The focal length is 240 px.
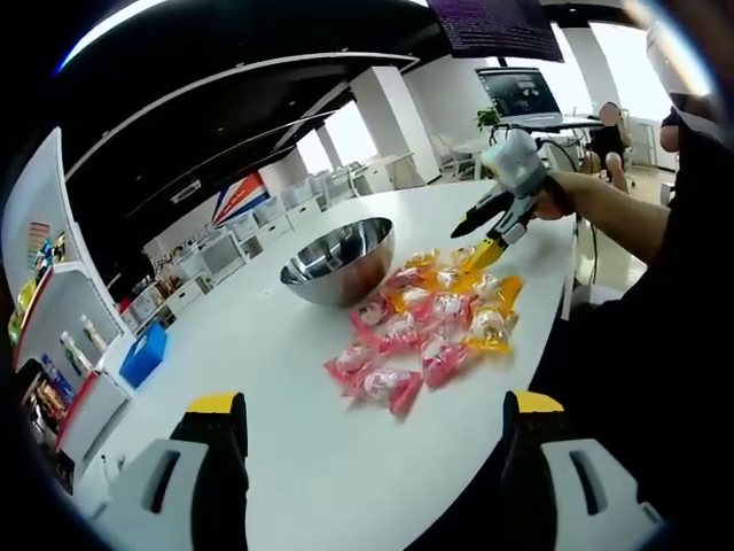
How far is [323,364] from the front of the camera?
0.282 metres

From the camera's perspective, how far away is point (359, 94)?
3551 mm

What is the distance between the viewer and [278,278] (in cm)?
65.4

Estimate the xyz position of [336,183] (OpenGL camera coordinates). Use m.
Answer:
(-0.472, 1.163, -2.743)

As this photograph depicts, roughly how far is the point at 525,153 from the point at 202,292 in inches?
100.62

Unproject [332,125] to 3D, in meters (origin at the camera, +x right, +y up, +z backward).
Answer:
(-1.101, 3.875, -5.157)

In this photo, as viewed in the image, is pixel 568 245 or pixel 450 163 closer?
pixel 568 245

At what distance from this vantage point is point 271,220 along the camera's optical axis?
232.8 cm

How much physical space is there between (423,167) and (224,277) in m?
3.620

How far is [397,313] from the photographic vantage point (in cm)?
30.0

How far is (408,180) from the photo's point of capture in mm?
3819

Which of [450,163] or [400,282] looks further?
[450,163]

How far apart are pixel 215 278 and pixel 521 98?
8.660 feet

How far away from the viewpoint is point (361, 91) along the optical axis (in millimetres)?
3471

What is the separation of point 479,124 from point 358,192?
1788 mm

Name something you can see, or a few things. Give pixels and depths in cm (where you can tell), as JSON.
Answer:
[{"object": "white table", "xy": [275, 390], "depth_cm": 28.1}, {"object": "steel bowl", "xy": [341, 260]}]

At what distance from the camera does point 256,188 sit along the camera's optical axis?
6367mm

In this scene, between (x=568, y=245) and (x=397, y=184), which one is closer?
(x=568, y=245)
